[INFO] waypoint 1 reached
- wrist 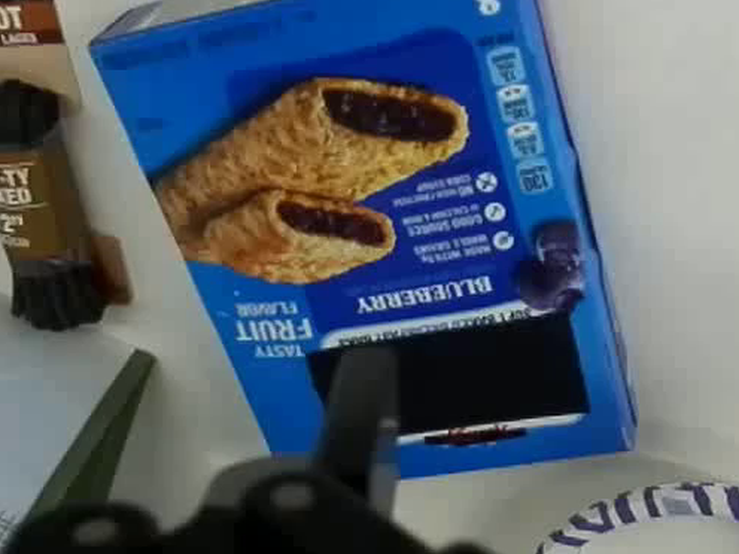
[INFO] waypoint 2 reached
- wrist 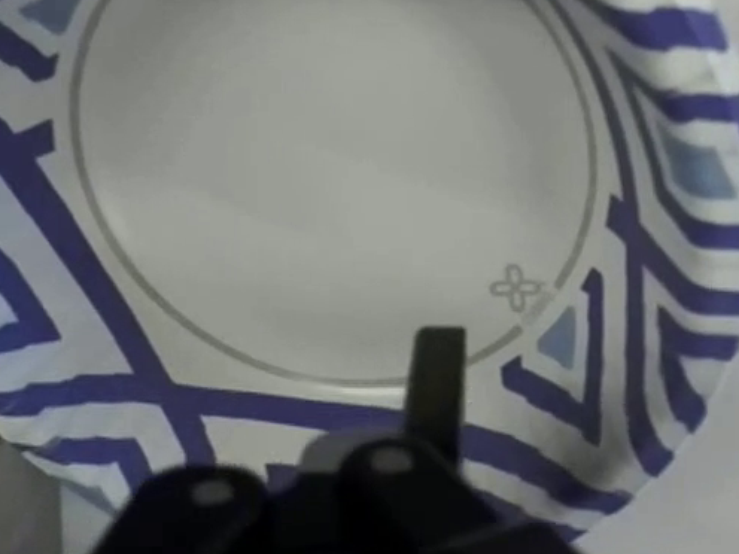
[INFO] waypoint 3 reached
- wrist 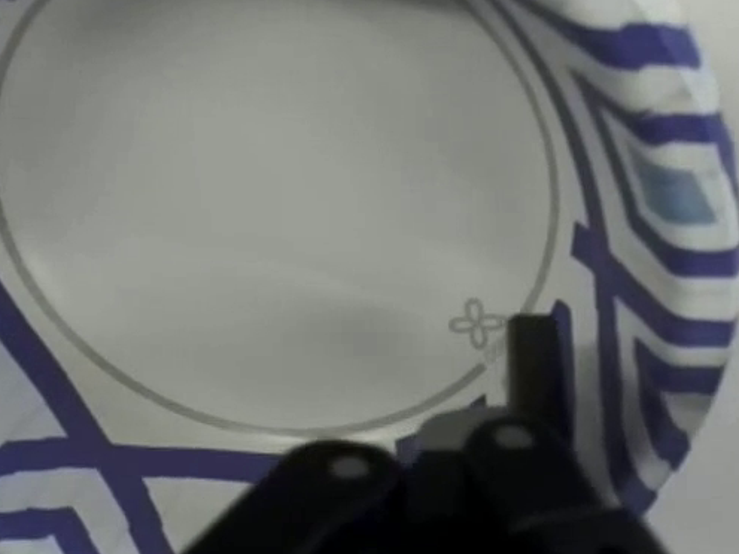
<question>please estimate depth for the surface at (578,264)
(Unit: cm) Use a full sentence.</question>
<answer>The z-distance from the camera to the surface at (578,264) is 18.5 cm.</answer>
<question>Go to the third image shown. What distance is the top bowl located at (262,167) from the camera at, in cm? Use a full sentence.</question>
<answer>Looking through the camera, the top bowl located at (262,167) is about 19.6 cm away.</answer>
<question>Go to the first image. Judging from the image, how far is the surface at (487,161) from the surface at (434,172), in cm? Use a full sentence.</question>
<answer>Measured in 3D, the distance from the surface at (487,161) to the surface at (434,172) is 1.9 cm.</answer>
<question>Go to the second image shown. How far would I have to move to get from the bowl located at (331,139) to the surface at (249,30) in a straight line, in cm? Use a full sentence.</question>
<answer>The surface at (249,30) lies at a distance from the bowl located at (331,139) of about 2.5 cm.</answer>
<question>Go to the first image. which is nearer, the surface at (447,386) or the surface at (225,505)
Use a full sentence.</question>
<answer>Looking at the surface at (447,386) and the surface at (225,505), what sits nearer the lens is the surface at (225,505).</answer>
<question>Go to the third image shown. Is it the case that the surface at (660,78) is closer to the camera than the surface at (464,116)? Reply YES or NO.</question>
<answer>YES</answer>
